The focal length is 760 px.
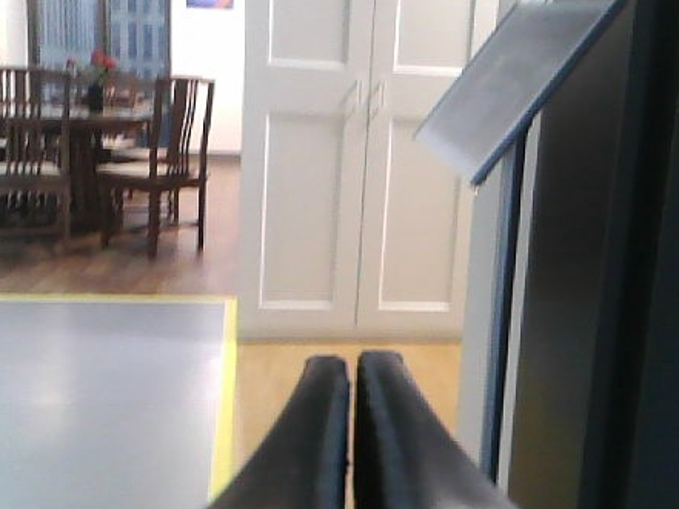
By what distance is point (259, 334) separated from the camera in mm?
3175

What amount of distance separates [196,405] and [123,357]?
52.1 cm

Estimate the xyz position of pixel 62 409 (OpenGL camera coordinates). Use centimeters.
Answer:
(-87.9, -49.3, -245.3)

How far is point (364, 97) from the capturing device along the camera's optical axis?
9.883ft

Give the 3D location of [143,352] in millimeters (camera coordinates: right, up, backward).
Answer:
(-752, -379, -2952)

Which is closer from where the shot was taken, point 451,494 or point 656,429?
point 451,494

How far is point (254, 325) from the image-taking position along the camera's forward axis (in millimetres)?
3168

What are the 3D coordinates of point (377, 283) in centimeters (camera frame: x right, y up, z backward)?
(16.2, -12.3, -317.1)

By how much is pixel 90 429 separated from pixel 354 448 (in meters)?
2.401

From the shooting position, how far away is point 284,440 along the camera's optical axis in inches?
3.52

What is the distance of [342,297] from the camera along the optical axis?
3178mm

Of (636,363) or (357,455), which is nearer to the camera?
(357,455)

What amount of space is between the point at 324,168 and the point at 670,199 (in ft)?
9.149

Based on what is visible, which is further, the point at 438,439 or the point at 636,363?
the point at 636,363

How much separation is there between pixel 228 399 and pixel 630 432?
2298mm

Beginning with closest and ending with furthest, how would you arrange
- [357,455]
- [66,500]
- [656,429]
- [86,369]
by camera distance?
1. [357,455]
2. [656,429]
3. [66,500]
4. [86,369]

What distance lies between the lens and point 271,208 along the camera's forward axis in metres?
3.095

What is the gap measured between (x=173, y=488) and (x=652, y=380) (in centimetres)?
185.9

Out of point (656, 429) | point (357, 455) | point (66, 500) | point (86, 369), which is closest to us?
point (357, 455)

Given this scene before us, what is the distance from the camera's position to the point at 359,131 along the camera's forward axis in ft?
10.061

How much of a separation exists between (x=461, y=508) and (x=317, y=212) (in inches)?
119.88

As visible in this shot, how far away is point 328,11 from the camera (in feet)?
9.654

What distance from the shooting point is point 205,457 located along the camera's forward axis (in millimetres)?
2179
